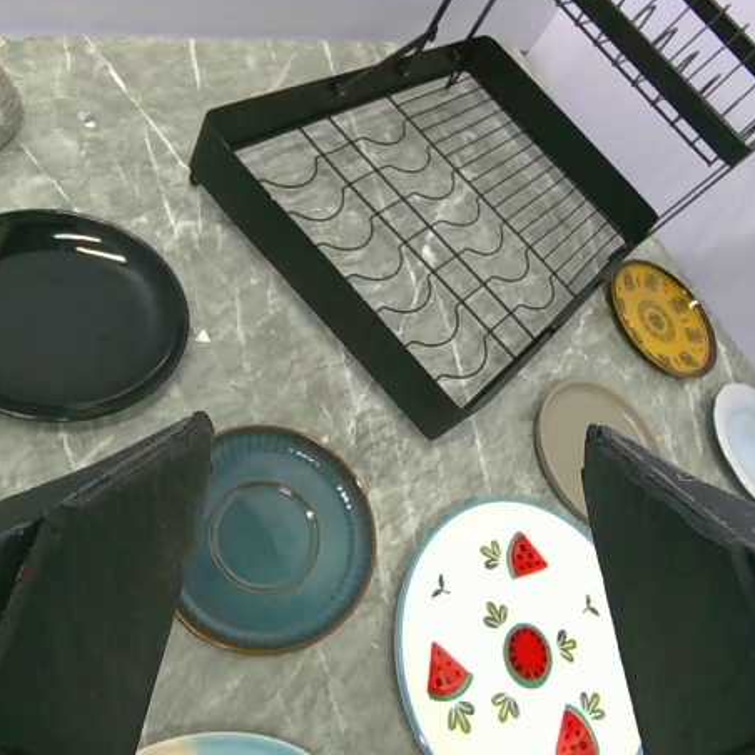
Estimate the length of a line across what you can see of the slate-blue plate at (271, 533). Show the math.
Actual size ≈ 13.6 cm
Opposite edges: (261, 653), (307, 438)
Size in pixels = √((307 - 261)² + (653 - 438)²) = 220 px
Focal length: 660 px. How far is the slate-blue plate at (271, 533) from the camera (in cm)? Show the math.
Depth = focal length × actual size / size in pixels = 660 × 13.6 / 220 = 40.8 cm
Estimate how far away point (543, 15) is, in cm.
86.6
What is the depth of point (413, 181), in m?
0.63
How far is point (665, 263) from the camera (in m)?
0.82
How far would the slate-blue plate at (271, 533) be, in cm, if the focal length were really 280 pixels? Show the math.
Depth = focal length × actual size / size in pixels = 280 × 13.6 / 220 = 17.3 cm
